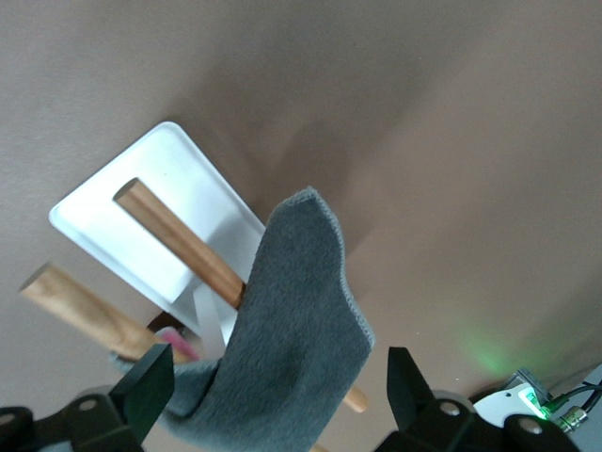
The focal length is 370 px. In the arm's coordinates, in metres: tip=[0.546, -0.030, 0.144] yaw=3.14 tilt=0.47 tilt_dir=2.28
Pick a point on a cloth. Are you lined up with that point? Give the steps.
Cloth: at (287, 321)
Where the gripper would land: (268, 335)
Error right in the image ≈ 0.011 m
Error up in the image ≈ 0.003 m
Image right, in the arm's axes = (cos(yaw), sin(yaw)) = (cos(3.14), sin(3.14)) = (-1.000, 0.002)
Image up, in the arm's axes = (-sin(yaw), cos(yaw)) = (-0.002, -1.000)
Move = error right × image right + error up × image up = 0.011 × (-1.000, 0.002) + 0.003 × (-0.002, -1.000) = (-0.011, -0.003) m
Target = tip + move = (0.546, -0.030) + (-0.011, -0.003) = (0.535, -0.033) m
Distance to move = √((-0.011)² + (-0.003)²) = 0.011 m
Lined up (within 0.02 m)? 0.011 < 0.02, so yes
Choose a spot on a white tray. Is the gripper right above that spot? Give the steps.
White tray: at (166, 169)
Where the gripper would land: (268, 335)
Error right in the image ≈ -0.041 m
Error up in the image ≈ 0.059 m
Image right, in the arm's axes = (cos(yaw), sin(yaw)) = (cos(3.14), sin(3.14)) = (-1.000, 0.002)
Image up, in the arm's axes = (-sin(yaw), cos(yaw)) = (-0.002, -1.000)
Move = error right × image right + error up × image up = -0.041 × (-1.000, 0.002) + 0.059 × (-0.002, -1.000) = (0.041, -0.059) m
Target = tip + move = (0.546, -0.030) + (0.041, -0.059) = (0.587, -0.089) m
Distance to move = √(0.041² + (-0.059)²) = 0.072 m
Lined up (within 0.02 m)? 0.072 ≥ 0.02, so no
